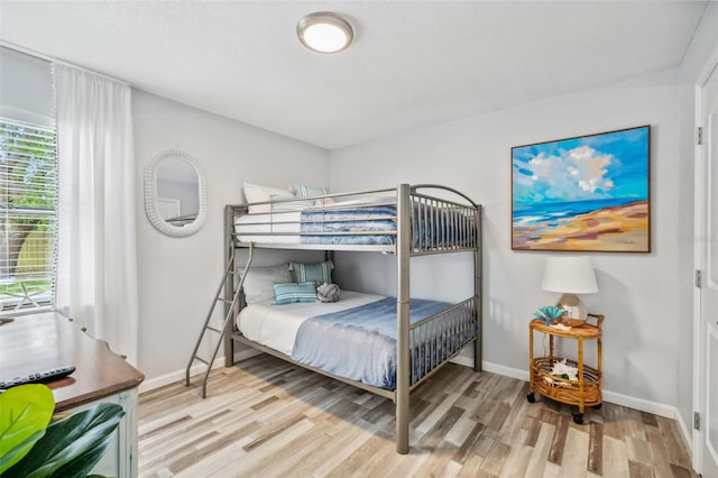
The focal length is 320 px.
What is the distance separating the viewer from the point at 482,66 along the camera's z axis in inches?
86.7

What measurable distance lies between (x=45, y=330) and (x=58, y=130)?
1437 millimetres

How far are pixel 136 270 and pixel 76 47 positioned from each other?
1.53 meters

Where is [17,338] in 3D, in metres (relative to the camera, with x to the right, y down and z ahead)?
(-1.52, 0.44, 1.41)

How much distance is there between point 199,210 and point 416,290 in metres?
2.31

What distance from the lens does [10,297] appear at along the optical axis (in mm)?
2012

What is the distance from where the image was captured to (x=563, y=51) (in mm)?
2004

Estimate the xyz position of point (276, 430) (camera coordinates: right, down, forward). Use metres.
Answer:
(-0.55, 1.26, 2.10)

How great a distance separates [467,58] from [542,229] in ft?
4.95

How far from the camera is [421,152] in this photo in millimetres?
3426

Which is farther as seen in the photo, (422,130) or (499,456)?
(422,130)

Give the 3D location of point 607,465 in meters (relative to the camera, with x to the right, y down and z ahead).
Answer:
(1.38, 1.26, 1.76)

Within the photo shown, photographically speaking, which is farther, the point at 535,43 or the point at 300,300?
the point at 300,300

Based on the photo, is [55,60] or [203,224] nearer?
[55,60]

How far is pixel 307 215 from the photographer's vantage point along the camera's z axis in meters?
2.54

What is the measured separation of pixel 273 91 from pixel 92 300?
206 centimetres

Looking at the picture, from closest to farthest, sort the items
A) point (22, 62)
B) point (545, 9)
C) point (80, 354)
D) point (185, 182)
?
point (80, 354), point (545, 9), point (22, 62), point (185, 182)

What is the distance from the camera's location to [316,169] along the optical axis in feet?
13.6

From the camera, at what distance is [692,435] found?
1.79 m

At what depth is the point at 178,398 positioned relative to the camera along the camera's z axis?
249 cm

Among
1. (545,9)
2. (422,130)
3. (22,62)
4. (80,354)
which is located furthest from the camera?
(422,130)

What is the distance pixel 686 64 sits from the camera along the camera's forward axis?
6.72 ft

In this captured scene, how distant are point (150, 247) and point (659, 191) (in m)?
3.89
